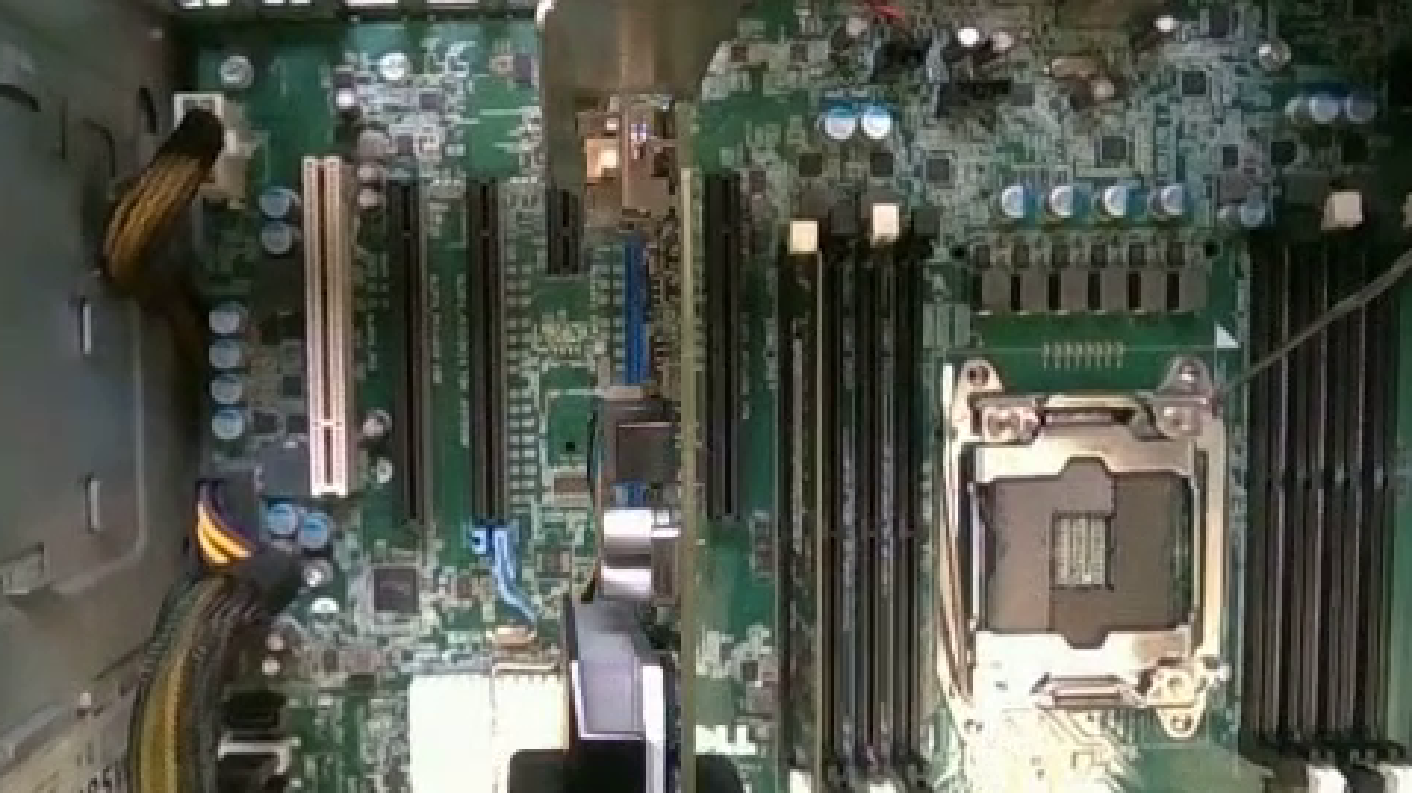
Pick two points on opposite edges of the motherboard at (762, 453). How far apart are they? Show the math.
Physical size ≈ 31.7 cm
Edges: (206, 442), (1409, 466)
Size in pixels = √((1409 − 206)² + (466 − 442)²) = 1203 px
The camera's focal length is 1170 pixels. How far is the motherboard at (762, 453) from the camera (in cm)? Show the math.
Depth = focal length × physical size ÷ size in pixels = 1170 × 31.7 ÷ 1203 = 30.8 cm
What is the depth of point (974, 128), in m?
0.300
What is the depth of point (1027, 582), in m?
0.306
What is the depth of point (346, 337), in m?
0.296
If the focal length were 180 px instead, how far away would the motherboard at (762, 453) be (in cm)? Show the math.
Depth = focal length × physical size ÷ size in pixels = 180 × 31.7 ÷ 1203 = 4.7 cm
